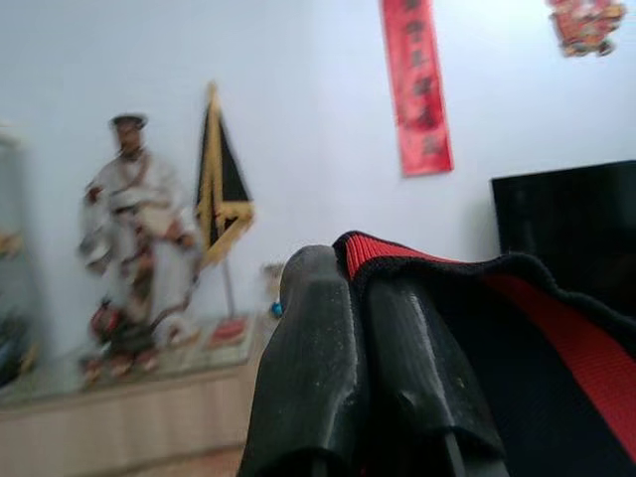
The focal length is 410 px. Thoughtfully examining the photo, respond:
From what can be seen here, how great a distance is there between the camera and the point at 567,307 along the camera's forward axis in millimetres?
87

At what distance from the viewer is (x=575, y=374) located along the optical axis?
90mm

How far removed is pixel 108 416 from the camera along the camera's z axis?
0.83 m

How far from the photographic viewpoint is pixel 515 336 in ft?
0.31

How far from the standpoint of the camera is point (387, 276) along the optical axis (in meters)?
0.07

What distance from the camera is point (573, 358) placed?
9.1cm

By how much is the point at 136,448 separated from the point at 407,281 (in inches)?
38.26

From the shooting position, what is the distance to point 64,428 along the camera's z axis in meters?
0.83

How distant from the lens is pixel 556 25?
1.52 m

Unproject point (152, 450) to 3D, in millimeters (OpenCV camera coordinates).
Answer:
(-356, 448, 845)

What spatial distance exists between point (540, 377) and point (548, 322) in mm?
13

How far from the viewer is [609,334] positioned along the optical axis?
8.7 cm

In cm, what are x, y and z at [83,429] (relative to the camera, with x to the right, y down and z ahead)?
(-49.1, 39.7, 83.0)

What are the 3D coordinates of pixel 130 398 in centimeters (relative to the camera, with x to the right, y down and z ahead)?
(-39.8, 33.6, 83.7)

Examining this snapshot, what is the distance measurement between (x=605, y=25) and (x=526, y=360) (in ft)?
6.40

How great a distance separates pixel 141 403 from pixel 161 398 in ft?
0.14

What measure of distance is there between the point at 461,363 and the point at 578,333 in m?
0.04
